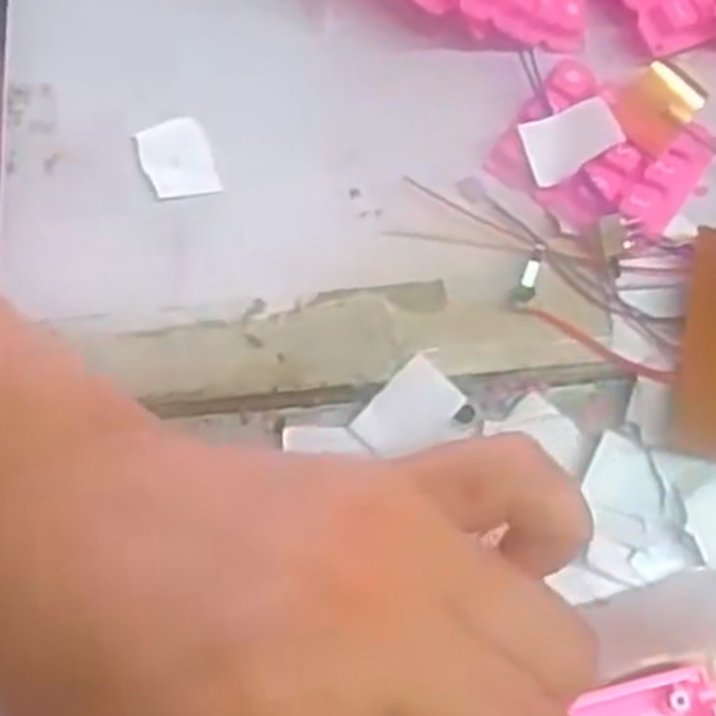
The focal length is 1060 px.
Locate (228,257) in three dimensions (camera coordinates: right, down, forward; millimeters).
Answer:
(-39, -30, 324)

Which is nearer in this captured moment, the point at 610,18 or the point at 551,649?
the point at 551,649

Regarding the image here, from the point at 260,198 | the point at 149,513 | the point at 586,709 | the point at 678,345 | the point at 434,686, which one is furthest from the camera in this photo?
the point at 260,198

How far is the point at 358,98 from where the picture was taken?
1.123ft

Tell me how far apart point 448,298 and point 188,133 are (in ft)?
0.326

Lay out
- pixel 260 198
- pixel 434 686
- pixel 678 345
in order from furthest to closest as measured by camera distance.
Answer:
1. pixel 260 198
2. pixel 678 345
3. pixel 434 686

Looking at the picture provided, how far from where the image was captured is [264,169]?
336 millimetres

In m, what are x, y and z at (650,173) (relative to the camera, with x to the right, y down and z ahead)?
(0.089, -0.056, 0.315)

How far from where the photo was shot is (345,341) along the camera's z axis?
0.313 meters

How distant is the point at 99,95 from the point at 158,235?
56mm

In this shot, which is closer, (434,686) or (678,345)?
(434,686)

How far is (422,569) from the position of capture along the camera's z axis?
19.4 centimetres

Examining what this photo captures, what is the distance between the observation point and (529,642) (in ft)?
0.648

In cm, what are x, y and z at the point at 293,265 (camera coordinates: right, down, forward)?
(-1.9, -2.8, 32.2)

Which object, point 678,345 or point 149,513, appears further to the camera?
point 678,345

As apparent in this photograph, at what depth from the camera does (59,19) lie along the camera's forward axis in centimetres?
36.0

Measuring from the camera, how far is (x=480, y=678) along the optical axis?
0.186 meters

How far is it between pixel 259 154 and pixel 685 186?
13.3cm

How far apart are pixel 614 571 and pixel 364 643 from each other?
131 mm

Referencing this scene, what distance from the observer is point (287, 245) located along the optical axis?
325 mm

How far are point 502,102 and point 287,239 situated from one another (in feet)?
0.270

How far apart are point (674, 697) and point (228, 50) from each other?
24.0 cm

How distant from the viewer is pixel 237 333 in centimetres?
31.6
